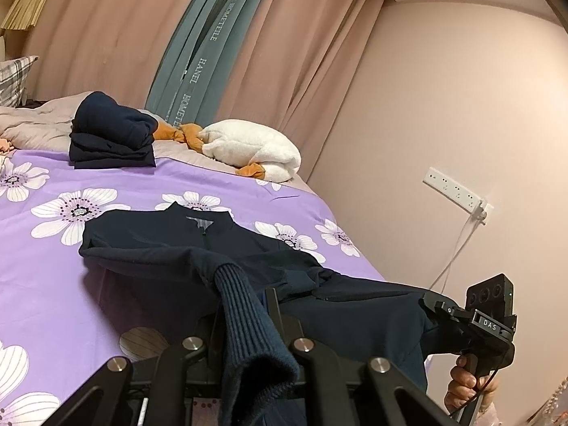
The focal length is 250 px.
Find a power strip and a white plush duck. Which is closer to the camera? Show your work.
Power strip: pixel (454, 189), depth: about 87.0 cm
White plush duck: pixel (252, 150), depth: about 102.1 cm
Compare the depths: 87.0 < 102.1
Closer: power strip
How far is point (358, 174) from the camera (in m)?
1.47
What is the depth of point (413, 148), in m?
1.10
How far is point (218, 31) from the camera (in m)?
1.14
